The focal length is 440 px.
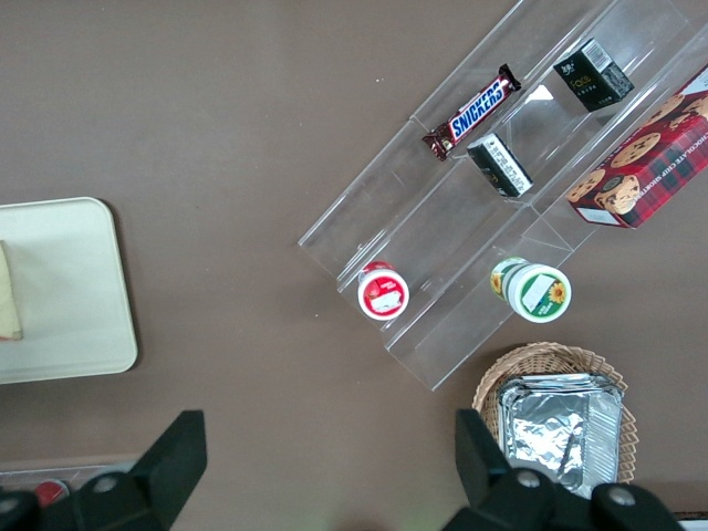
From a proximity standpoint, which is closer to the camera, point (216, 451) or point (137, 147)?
point (137, 147)

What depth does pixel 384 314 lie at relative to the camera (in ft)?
1.44

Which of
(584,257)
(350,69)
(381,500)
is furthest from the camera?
(381,500)

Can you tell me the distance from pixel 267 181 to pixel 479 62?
0.32 metres

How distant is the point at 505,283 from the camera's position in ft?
1.38

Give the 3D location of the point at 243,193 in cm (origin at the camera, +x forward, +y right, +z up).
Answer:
(60.9, -16.2, 9.6)

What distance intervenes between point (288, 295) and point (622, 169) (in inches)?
17.15

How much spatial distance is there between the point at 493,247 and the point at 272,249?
30.5cm

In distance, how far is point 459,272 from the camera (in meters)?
0.55

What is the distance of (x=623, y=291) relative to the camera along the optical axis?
63.7cm

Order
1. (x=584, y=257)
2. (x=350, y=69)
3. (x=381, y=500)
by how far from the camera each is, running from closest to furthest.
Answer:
(x=350, y=69), (x=584, y=257), (x=381, y=500)

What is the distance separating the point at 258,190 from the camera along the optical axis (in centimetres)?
60.8

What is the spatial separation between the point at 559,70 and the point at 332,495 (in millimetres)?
659

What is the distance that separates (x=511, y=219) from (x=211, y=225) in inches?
15.74

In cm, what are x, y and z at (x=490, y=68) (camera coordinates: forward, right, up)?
(57.3, 16.9, 25.3)

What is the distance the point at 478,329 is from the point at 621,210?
0.26m

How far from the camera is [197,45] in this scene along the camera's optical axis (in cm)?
57.5

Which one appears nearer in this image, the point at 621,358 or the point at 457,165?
the point at 457,165

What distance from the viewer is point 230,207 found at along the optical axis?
613mm

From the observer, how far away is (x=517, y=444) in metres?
0.62

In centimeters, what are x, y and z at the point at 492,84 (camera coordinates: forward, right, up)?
(47.3, 14.1, 19.1)

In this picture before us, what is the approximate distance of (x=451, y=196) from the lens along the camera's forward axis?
611mm

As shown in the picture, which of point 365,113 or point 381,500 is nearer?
point 365,113
